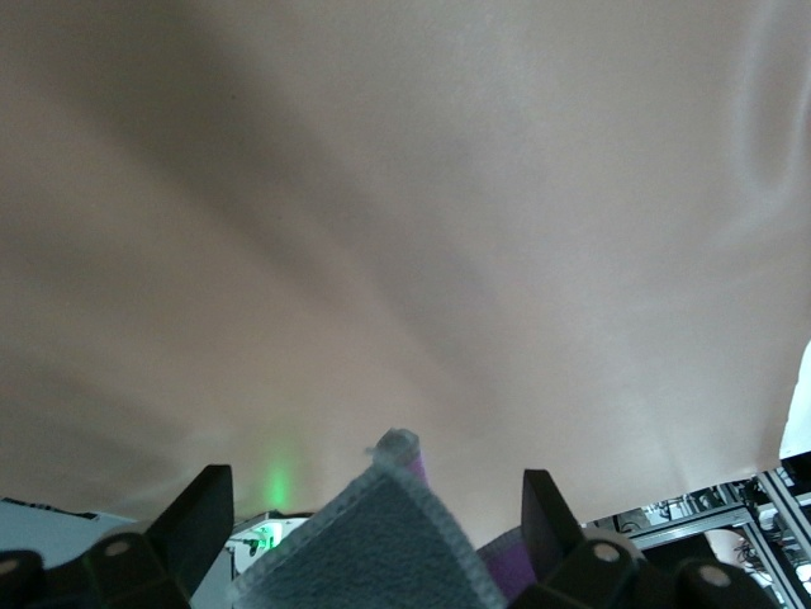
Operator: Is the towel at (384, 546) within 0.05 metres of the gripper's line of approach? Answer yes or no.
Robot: Yes.
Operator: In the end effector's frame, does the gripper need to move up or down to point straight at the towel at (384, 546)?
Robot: Down.
